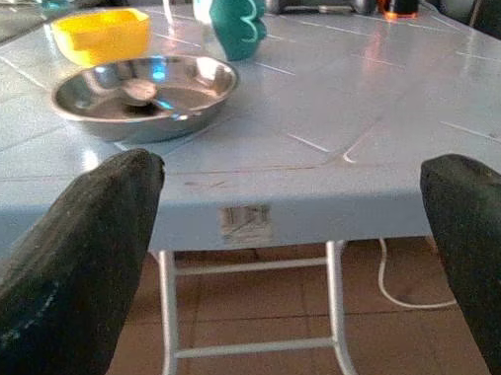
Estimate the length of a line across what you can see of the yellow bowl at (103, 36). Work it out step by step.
Actual size ~ 9.9 cm
Endpoints: (57, 44), (148, 30)
Size in pixels = sqrt((148 - 57)**2 + (44 - 30)**2) = 92 px
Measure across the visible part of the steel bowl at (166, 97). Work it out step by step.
Actual size ~ 14.0 cm
Endpoints: (56, 111), (233, 89)
Size in pixels = sqrt((233 - 56)**2 + (111 - 89)**2) = 178 px
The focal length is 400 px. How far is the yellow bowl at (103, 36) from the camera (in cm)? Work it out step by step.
Distance = focal length * actual size / size in pixels = 400 * 9.9 / 92 = 43.0 cm
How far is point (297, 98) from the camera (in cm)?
39.2
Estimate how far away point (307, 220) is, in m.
0.256
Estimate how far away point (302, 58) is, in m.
0.510
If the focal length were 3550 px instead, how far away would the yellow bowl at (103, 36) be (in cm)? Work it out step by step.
Distance = focal length * actual size / size in pixels = 3550 * 9.9 / 92 = 382.0 cm
